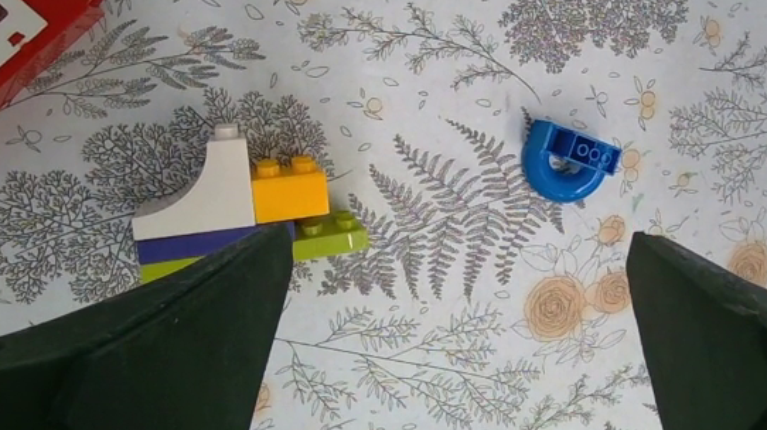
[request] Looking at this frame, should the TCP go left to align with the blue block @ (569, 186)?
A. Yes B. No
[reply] B
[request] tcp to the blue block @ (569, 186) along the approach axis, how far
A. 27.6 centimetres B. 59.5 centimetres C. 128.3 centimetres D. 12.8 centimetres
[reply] D
